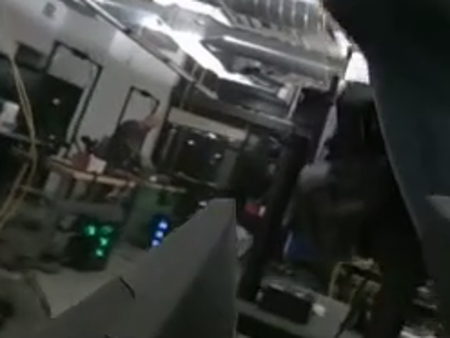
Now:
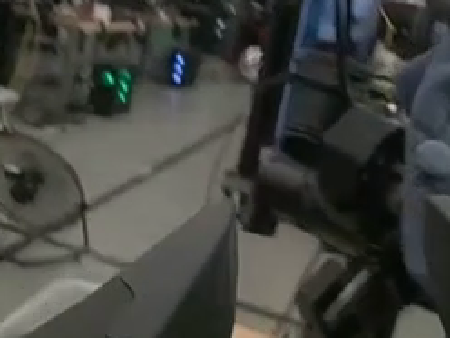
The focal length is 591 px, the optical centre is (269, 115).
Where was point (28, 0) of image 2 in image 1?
[29, 141]
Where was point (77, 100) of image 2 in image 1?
[53, 249]
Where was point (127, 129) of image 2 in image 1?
[99, 286]
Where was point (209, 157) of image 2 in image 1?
hidden
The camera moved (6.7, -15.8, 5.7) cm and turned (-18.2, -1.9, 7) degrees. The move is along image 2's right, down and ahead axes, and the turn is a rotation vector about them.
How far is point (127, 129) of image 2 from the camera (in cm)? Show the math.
In image 1: (99, 286)
Lens distortion: small
Without the rotation = (99, 286) rotated by (18.2, 1.9, -7) degrees = (137, 111)
Parallax in y = 111 - 129 = -18 px
Pixels from centre = 111 - 115 = -4 px
Depth = (focal length × move down - pixels from centre × move ahead) / parallax = (591 × (-15.8) - (-4) × 5.7) / (-18) = (-9337.8 - (-22.8)) / (-18) = -9315 / (-18) = 517.5 cm
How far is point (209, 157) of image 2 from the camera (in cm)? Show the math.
In image 1: hidden, so can't triangulate
Depth ≈ 502.1 cm
